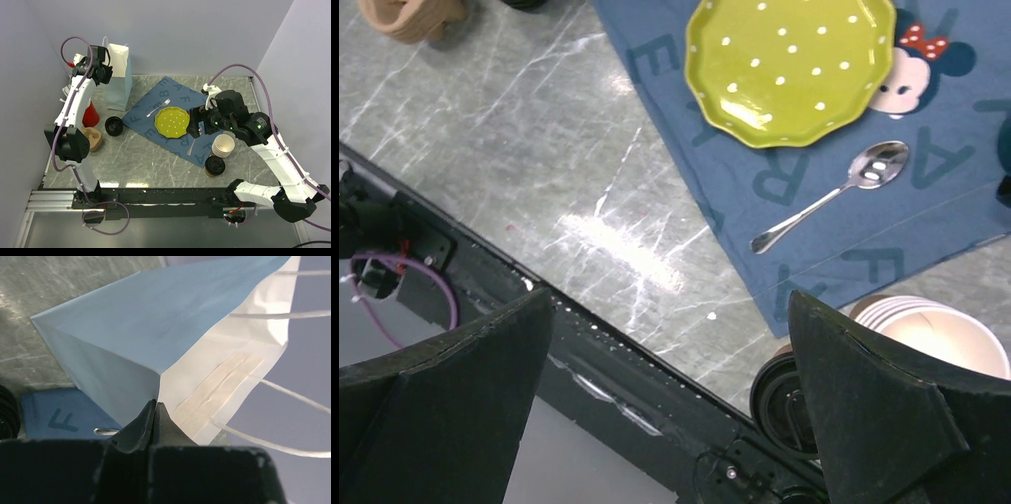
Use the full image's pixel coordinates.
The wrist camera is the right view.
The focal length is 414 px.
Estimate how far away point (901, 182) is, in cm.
39.0
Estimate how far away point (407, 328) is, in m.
0.545
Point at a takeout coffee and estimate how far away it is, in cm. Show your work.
Pixel: (784, 405)
Opposite edges: (767, 362), (789, 452)
Apparent span = √((789 - 767)² + (452 - 362)²) = 93 px
Physical span ≈ 7.1 cm
Distance = focal length · physical span / apparent span = 414 · 7.1 / 93 = 31.6 cm
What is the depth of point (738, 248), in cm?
43.3
